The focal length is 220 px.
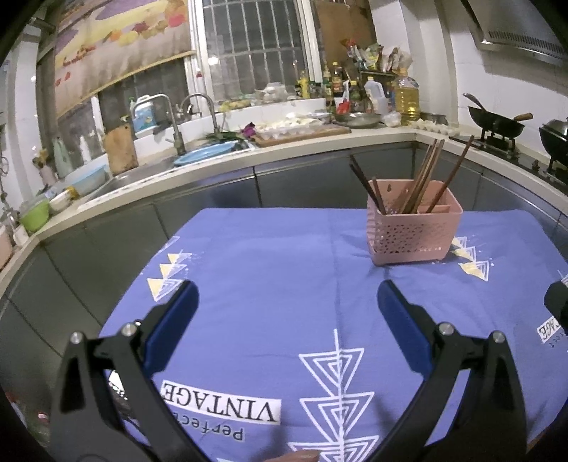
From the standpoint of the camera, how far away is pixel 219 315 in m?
0.308

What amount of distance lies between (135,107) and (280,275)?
1.070 metres

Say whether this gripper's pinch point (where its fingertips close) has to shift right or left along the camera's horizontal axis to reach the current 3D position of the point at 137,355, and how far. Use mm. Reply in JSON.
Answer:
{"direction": "left", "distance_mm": 53}

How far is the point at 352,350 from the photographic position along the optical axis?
0.241 meters

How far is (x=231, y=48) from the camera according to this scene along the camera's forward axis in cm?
104.1

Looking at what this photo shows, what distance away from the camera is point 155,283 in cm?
37.2

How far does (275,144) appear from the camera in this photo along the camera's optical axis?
0.771 metres

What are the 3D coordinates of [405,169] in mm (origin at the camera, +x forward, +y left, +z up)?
(926, -566, 267)

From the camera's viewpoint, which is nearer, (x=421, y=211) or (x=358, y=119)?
(x=421, y=211)

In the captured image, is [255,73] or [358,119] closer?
[358,119]

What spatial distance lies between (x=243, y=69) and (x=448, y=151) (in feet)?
4.146

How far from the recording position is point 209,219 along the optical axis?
0.575 meters

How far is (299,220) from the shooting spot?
0.516 meters

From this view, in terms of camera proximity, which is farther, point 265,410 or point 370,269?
point 370,269

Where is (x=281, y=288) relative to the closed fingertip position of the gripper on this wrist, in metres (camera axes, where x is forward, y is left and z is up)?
(0.214, 0.010, -0.068)

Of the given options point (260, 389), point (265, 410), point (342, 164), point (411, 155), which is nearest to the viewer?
point (265, 410)

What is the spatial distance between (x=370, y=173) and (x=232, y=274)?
739mm

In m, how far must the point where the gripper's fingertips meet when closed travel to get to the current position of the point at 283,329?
0.186

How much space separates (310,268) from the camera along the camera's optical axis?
1.227 feet

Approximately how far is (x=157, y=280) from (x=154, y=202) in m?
0.404

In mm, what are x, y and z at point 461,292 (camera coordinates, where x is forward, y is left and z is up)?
(268, -291, -112)

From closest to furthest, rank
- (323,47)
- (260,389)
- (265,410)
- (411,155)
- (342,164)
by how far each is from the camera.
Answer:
1. (265,410)
2. (260,389)
3. (342,164)
4. (411,155)
5. (323,47)

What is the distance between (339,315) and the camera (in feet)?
0.947

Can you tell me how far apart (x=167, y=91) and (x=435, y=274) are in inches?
57.26

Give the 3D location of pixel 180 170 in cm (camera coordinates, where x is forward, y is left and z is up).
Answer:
(68.4, 37.3, 19.1)

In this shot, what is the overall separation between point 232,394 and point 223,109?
1.230 meters

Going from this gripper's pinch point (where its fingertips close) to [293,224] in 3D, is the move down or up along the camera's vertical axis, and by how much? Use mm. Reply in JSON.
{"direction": "up", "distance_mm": 37}
